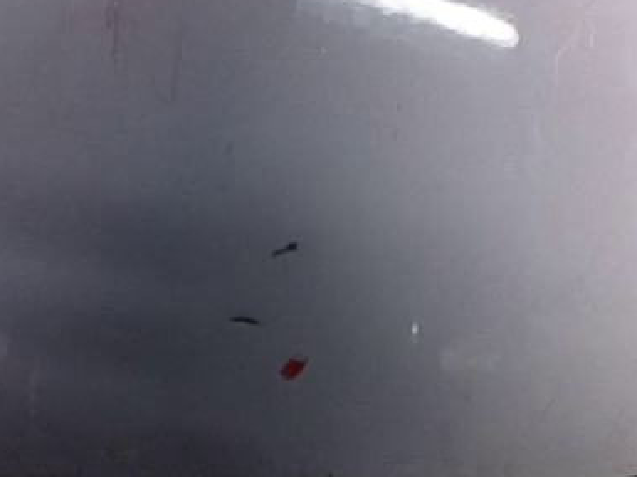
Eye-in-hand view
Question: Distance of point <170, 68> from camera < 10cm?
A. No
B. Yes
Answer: B

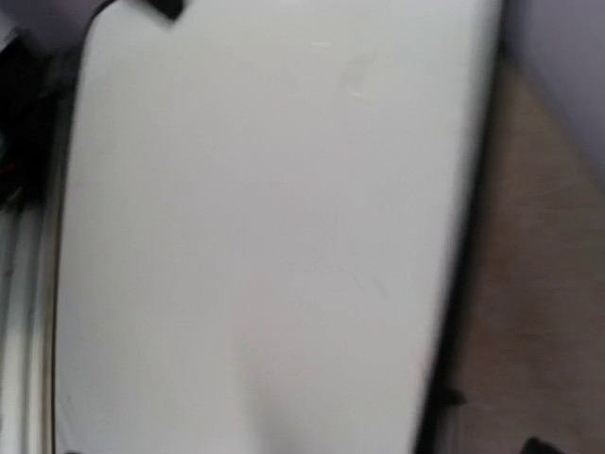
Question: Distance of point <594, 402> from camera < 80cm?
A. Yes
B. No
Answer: A

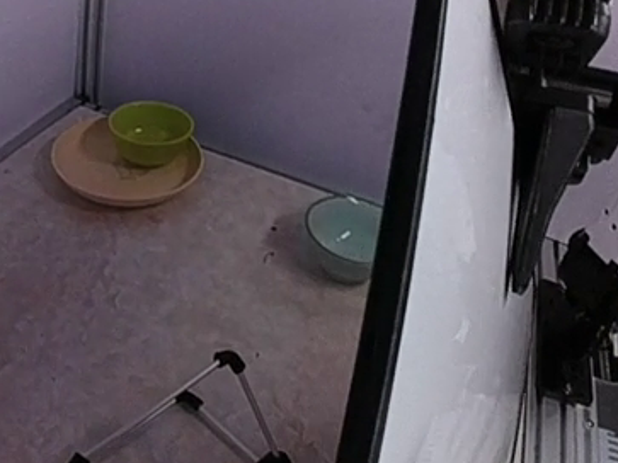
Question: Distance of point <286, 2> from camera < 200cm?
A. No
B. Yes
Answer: B

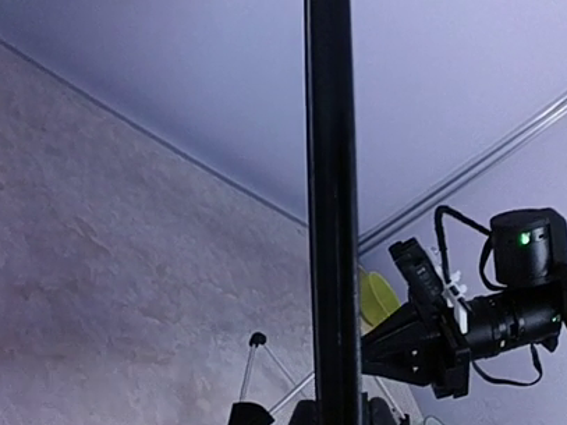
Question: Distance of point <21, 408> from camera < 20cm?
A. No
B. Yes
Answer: A

